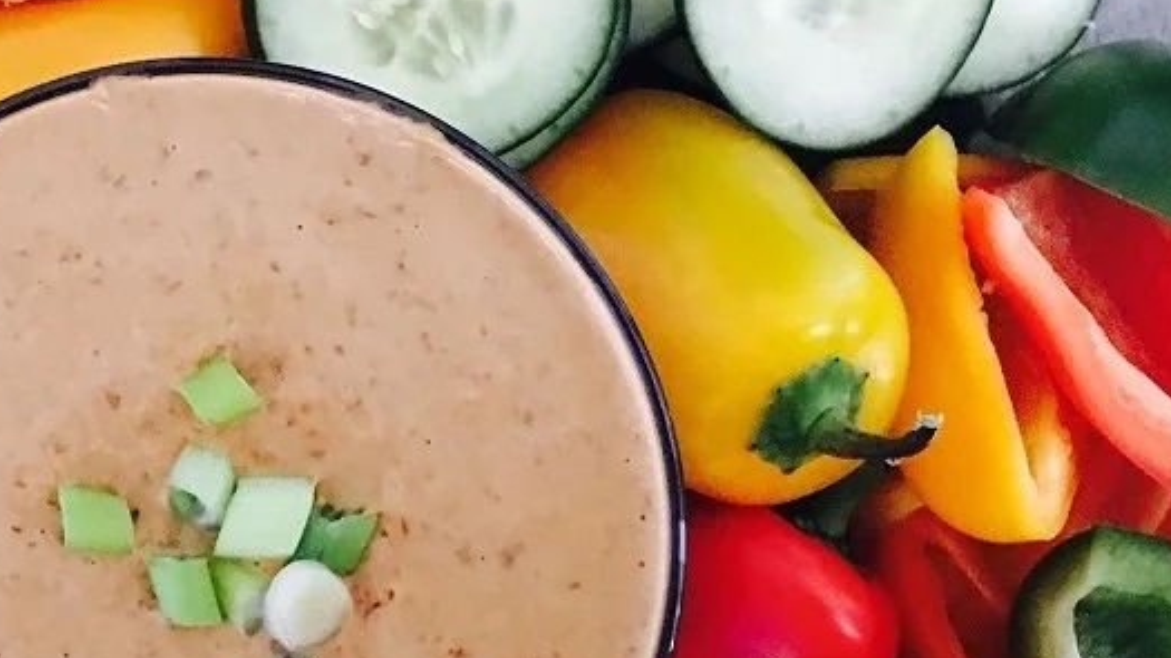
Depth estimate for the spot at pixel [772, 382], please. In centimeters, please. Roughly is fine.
40 cm or so.

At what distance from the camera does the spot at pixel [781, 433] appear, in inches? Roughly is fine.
Around 16 in.

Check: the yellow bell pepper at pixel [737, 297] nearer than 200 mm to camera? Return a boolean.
False

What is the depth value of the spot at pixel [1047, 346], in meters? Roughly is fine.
Its depth is about 0.39 m.

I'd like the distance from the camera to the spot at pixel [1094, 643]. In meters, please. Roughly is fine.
Around 0.40 m.

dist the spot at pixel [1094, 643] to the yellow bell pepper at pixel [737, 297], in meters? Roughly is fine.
approx 0.07 m

